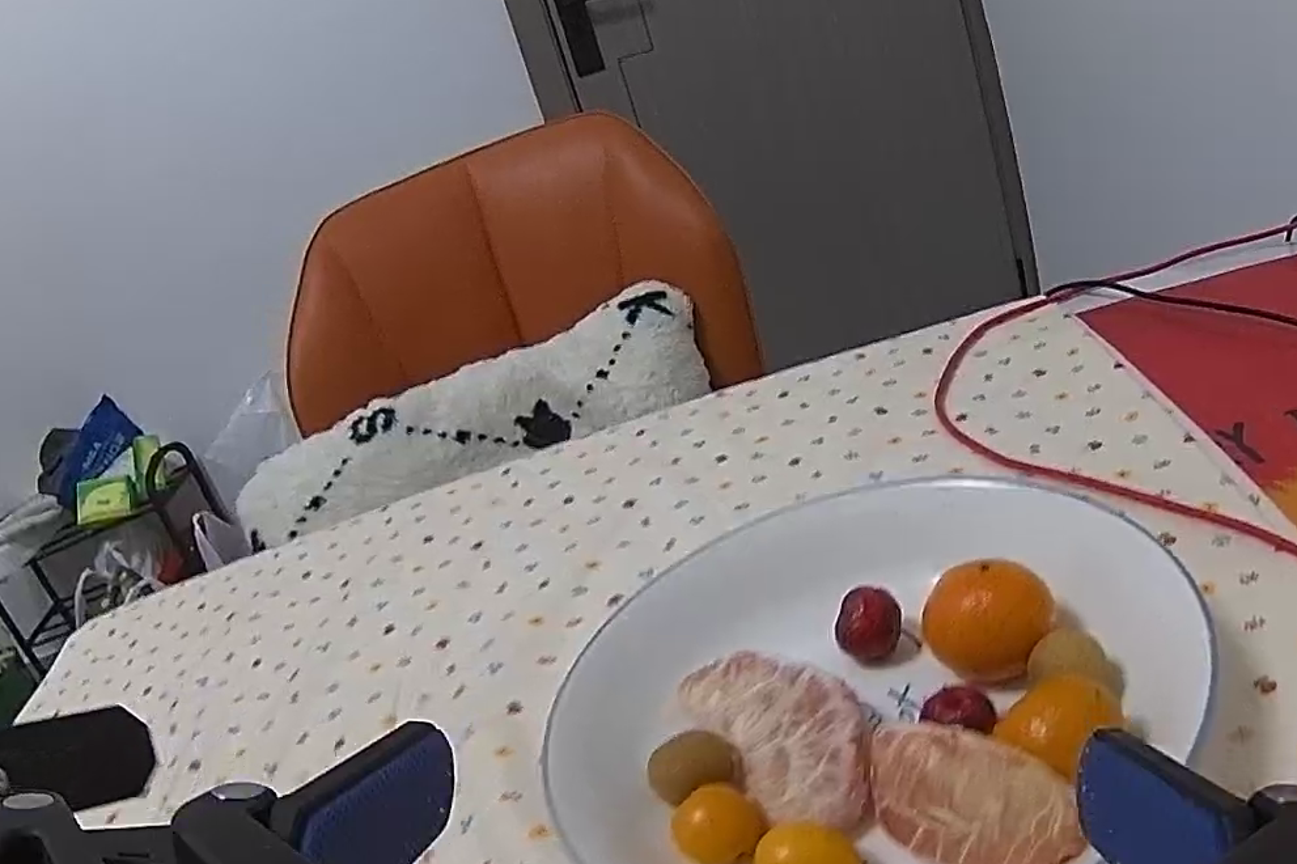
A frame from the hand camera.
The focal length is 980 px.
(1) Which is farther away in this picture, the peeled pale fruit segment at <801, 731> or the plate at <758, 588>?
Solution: plate
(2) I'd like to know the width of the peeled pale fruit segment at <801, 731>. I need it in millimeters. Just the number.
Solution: 41
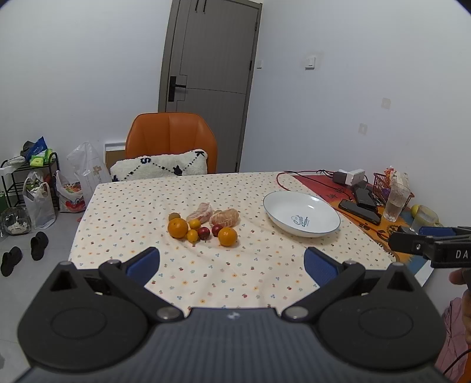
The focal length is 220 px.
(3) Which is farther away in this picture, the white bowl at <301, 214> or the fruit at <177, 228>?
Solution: white bowl
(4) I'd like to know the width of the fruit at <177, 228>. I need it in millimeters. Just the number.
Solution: 42
